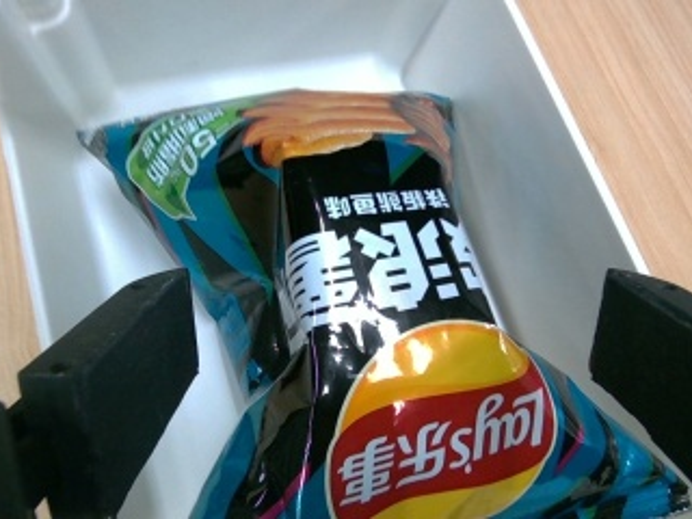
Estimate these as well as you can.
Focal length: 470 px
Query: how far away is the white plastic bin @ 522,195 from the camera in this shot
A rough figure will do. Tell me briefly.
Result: Roughly 21 centimetres.
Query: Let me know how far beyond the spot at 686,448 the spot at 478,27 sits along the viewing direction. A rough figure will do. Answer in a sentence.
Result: I'd say 13 centimetres.
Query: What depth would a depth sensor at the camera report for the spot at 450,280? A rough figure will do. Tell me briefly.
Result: Somewhere near 11 centimetres.
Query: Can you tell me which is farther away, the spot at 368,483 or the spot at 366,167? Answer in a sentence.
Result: I think the spot at 366,167.
